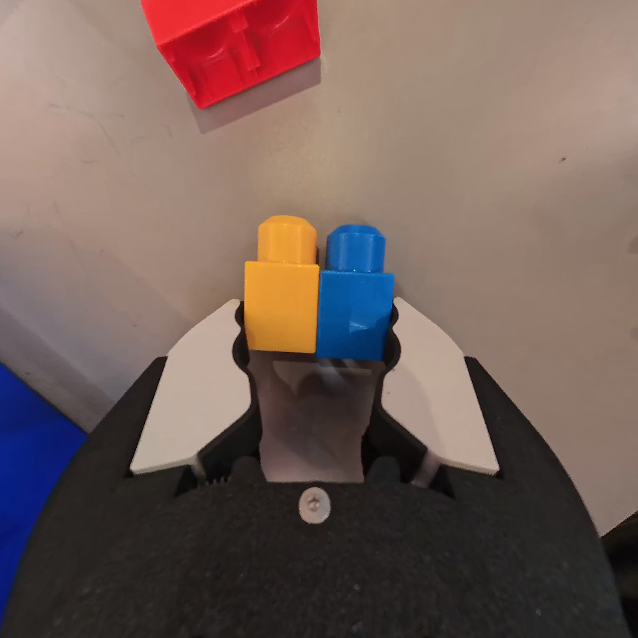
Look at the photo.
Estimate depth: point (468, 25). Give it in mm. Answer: 125 mm
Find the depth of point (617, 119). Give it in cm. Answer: 12.9 cm
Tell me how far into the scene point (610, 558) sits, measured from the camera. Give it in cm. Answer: 22.1 cm
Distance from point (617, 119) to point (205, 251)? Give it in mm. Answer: 213 mm
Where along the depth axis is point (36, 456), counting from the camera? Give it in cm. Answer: 12.7 cm
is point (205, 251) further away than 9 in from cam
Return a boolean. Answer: False
